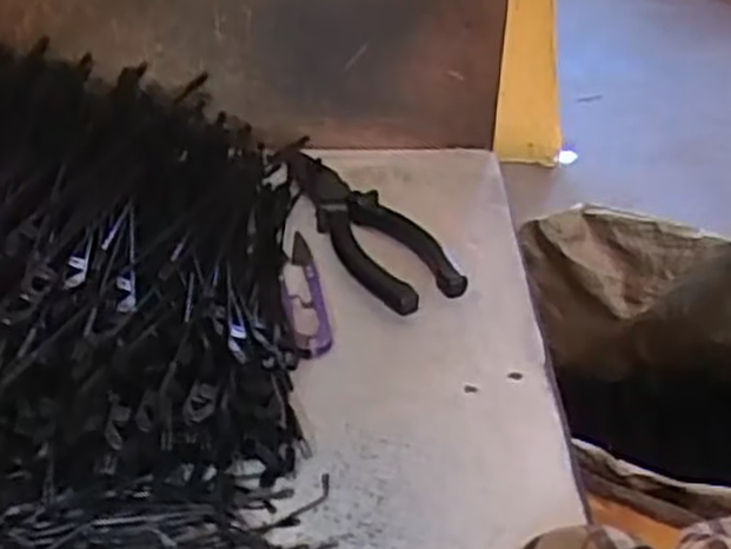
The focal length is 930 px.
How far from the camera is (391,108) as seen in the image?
61.1 cm

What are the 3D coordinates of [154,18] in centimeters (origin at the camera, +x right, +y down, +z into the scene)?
(-12.9, -15.7, 56.5)

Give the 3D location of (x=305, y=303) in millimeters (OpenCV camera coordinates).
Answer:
(-31, 15, 484)

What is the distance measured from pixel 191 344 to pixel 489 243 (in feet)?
0.656

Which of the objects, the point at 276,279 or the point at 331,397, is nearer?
the point at 331,397

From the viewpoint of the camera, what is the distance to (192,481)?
0.388 metres

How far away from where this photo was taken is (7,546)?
13.89 inches

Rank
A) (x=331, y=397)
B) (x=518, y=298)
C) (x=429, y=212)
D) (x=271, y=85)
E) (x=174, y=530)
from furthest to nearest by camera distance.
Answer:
(x=271, y=85) → (x=429, y=212) → (x=518, y=298) → (x=331, y=397) → (x=174, y=530)

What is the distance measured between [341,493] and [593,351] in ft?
1.860

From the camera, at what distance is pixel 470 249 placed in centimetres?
52.0

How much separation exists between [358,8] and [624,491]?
360 mm

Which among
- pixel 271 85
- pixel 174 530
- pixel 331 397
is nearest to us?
pixel 174 530

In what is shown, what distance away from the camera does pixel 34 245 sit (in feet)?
1.377

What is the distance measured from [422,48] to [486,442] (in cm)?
27.7

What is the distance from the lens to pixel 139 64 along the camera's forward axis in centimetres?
58.4

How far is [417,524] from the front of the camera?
37.7 centimetres

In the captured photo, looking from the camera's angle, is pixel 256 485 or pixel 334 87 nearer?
pixel 256 485

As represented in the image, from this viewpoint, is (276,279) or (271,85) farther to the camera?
(271,85)

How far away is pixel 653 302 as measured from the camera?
2.806ft

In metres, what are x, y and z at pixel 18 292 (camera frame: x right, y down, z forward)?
(-0.146, 0.008, 0.394)

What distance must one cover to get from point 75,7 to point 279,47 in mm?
125

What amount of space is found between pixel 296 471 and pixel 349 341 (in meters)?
0.086

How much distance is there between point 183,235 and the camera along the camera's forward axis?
46.5cm
